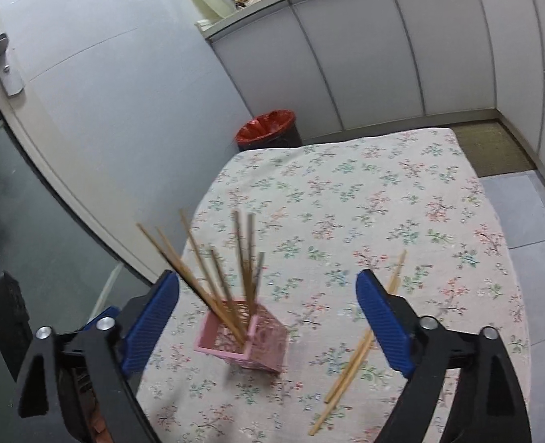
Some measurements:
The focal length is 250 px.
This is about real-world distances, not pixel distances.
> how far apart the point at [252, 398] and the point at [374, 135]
1115 mm
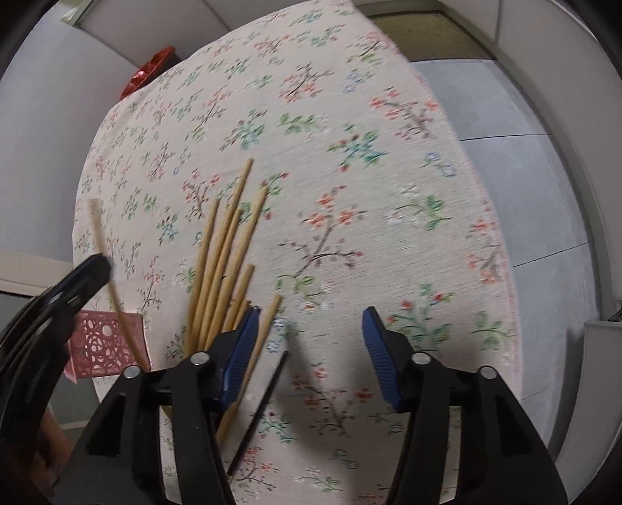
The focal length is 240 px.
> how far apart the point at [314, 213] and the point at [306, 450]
178 mm
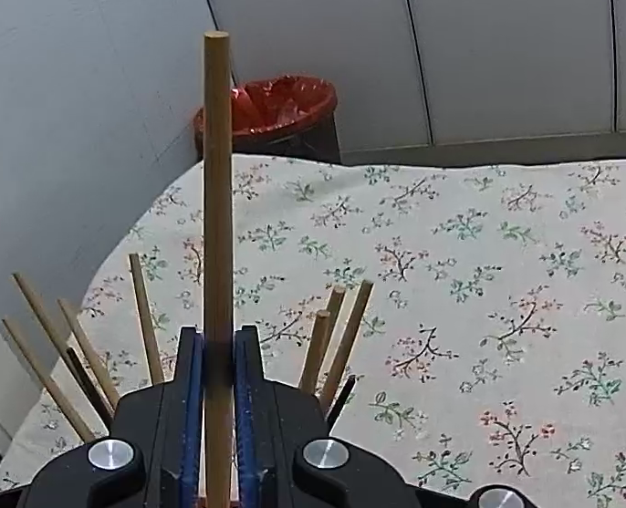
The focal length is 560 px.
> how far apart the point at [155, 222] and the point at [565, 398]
451 mm
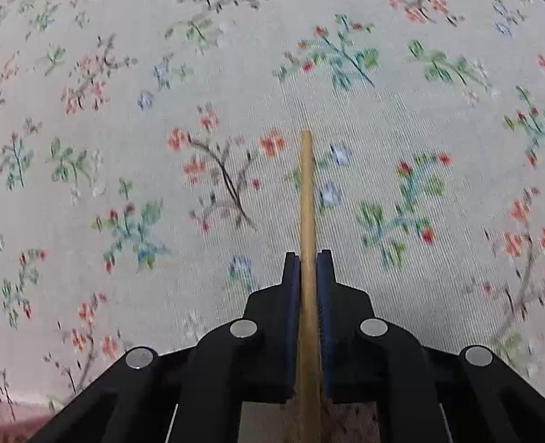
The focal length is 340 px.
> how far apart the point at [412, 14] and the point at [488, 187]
101 mm
